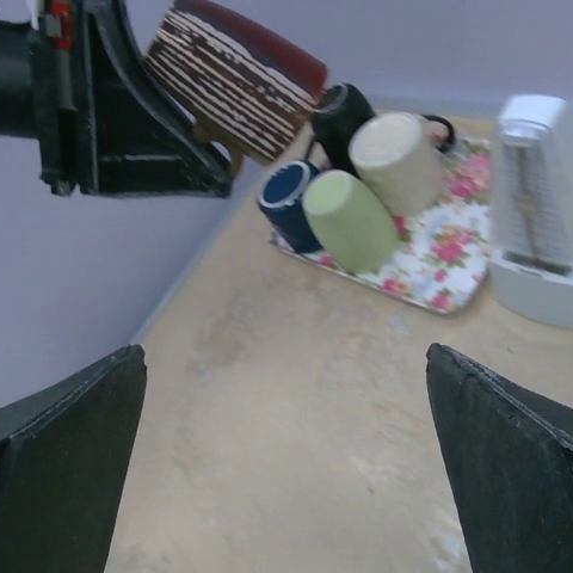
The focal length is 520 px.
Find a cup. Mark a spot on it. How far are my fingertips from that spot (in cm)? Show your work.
Where the fingertips would meet: pixel (282, 385), depth ≈ 14.8 cm
Cup: pixel (351, 221), depth ≈ 53.8 cm
Ahead = object depth − fingertip depth = 53.8 − 14.8 = 39.0 cm
Right of the fingertips ≈ 6.6 cm
Down from the fingertips ≈ -10.1 cm
Straight-line distance = √(ahead² + right² + down²) = √(39.0² + 6.6² + (-10.1)²) = 40.8 cm
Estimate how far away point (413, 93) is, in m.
0.735
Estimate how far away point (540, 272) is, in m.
0.418
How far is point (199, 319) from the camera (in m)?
0.707
